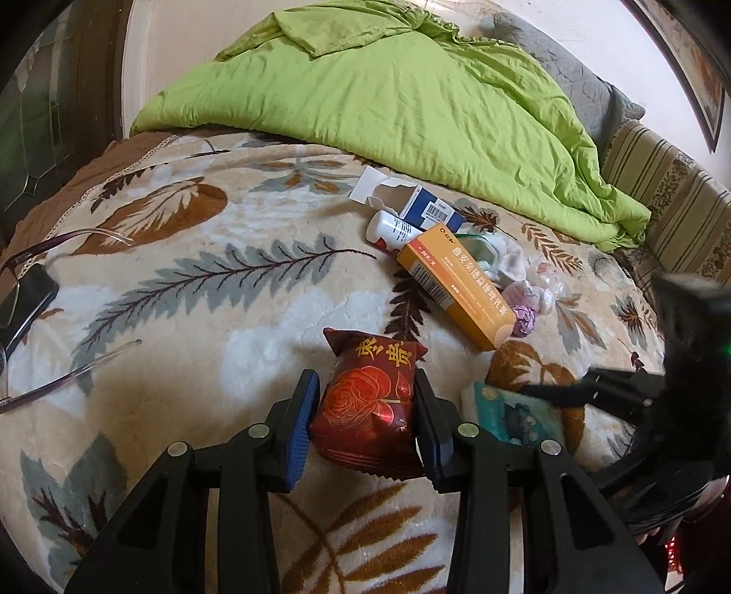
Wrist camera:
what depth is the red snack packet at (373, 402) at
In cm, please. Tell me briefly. Around 9.4 cm.
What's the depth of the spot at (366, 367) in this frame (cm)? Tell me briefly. About 10.5 cm.
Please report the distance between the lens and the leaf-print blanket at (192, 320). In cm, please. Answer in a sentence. It's about 15.4 cm away.
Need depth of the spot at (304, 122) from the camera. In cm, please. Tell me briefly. About 37.4 cm.
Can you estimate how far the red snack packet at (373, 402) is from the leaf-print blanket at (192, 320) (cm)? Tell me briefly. Estimated: 12.9 cm.
